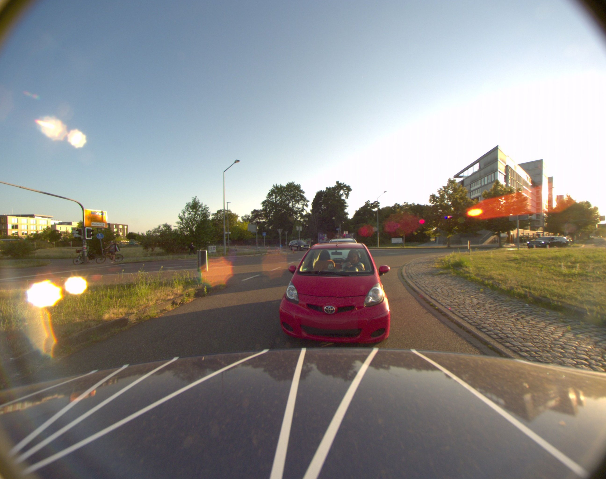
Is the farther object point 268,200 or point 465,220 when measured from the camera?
point 268,200

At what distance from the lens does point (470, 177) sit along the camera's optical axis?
262 ft

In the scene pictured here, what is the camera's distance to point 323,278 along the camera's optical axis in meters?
4.62

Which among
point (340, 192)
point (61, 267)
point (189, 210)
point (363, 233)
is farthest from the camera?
point (363, 233)

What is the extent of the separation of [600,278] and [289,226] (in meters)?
62.2

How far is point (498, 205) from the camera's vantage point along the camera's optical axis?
3980cm

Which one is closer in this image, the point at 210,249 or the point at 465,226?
the point at 210,249

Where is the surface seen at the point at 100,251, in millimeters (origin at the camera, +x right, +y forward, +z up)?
(-22956, 23955, -1045)

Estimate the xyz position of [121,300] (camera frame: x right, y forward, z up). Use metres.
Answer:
(-4.76, 5.53, -1.51)

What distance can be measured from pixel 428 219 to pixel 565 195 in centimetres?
4970

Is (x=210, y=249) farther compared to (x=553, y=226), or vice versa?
(x=553, y=226)

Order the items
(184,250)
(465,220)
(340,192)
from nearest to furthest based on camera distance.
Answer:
1. (184,250)
2. (465,220)
3. (340,192)

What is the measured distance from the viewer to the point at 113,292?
250 inches

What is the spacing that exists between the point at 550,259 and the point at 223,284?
15.6m

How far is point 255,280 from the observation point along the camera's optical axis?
911cm

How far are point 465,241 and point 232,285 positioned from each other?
71.0m

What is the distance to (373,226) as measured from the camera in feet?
190

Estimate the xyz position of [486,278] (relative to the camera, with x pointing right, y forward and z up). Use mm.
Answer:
(6012, 7006, -1212)

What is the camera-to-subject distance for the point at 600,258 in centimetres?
1029

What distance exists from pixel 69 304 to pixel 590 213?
82.6 meters

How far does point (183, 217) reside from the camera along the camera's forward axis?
2820cm

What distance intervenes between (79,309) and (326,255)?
570 centimetres

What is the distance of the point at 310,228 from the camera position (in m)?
57.1
